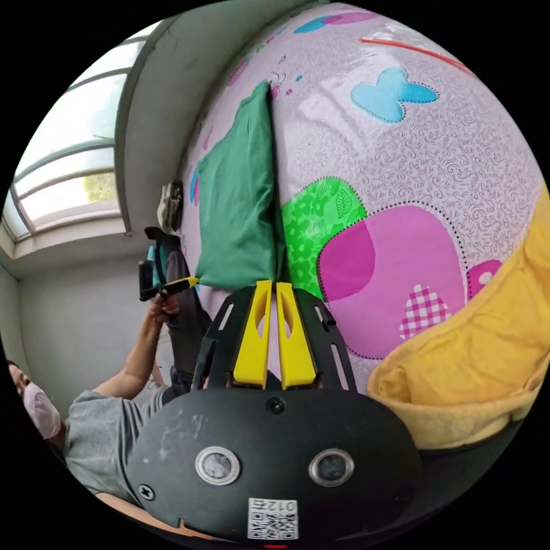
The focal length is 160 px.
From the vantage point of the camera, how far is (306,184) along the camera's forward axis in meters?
0.169

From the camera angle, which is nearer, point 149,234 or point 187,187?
point 187,187

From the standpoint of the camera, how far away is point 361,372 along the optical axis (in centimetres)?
14.3

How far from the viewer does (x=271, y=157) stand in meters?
0.191

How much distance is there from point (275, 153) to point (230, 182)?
4.46 inches

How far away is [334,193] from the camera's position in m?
0.145

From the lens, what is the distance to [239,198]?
0.248 meters

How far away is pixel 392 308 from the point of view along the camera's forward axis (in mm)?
118

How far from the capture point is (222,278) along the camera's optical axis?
319 mm

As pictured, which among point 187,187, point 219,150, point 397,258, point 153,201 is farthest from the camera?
point 153,201

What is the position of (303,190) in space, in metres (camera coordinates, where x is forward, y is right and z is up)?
(0.173, 0.036, 0.108)

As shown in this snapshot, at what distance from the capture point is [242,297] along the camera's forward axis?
0.330ft

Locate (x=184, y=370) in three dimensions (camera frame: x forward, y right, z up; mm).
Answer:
(429, -293, -294)

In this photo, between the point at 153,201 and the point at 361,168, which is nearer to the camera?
the point at 361,168

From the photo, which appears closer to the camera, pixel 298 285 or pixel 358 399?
pixel 358 399

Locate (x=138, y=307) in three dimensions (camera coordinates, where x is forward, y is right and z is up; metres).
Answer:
(1.526, -1.647, -0.335)

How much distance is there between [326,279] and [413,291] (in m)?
0.088

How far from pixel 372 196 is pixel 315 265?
0.094 m

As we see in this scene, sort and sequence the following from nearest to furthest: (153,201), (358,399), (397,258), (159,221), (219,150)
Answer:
(358,399) → (397,258) → (219,150) → (159,221) → (153,201)

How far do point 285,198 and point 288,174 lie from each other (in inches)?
1.34

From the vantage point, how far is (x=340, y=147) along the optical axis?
12.6cm

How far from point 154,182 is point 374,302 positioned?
1.445 metres
